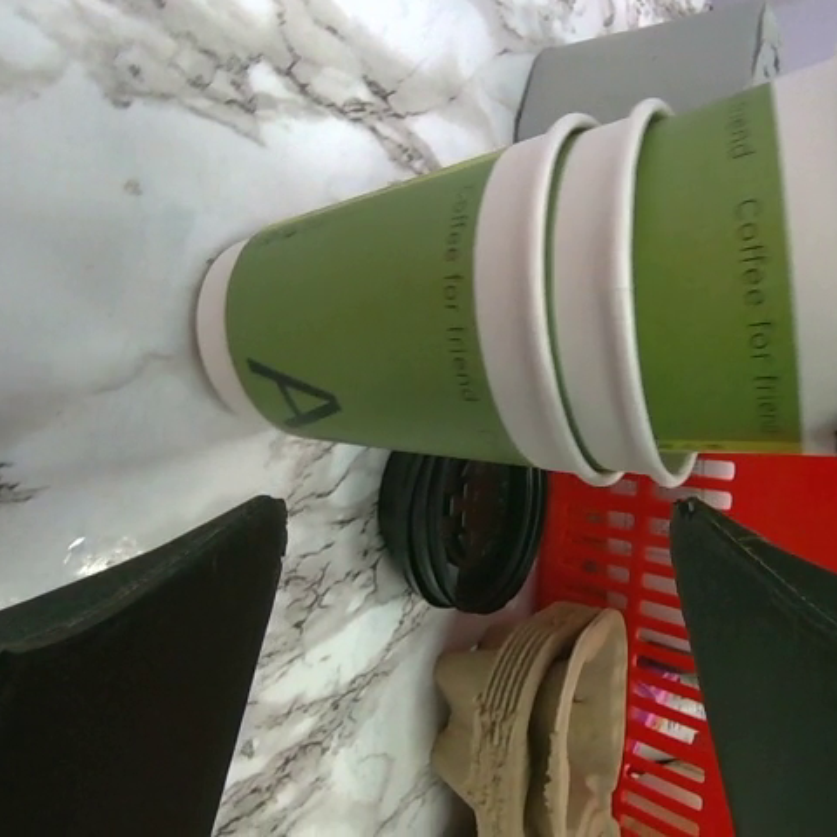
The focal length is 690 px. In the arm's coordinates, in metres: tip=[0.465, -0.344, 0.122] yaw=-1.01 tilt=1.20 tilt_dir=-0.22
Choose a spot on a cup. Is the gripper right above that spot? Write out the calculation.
Cup: pixel (771, 265)
Spot straight below the gripper: (179, 467)
Error right in the picture: about 0.004 m
Error up in the picture: about 0.050 m
Picture right, in the arm's axes = (cos(yaw), sin(yaw)) = (cos(-1.01), sin(-1.01)) = (0.532, -0.847)
Picture up, in the arm's axes = (-sin(yaw), cos(yaw)) = (0.847, 0.532)
Move = error right * picture right + error up * picture up = 0.004 * (0.532, -0.847) + 0.050 * (0.847, 0.532) = (0.044, 0.023) m
Target = tip + move = (0.465, -0.344) + (0.044, 0.023) = (0.509, -0.321) m
Length of the move = sqrt(0.044^2 + 0.023^2) = 0.050 m
Lined up (within 0.02 m)? 0.050 >= 0.02, so no
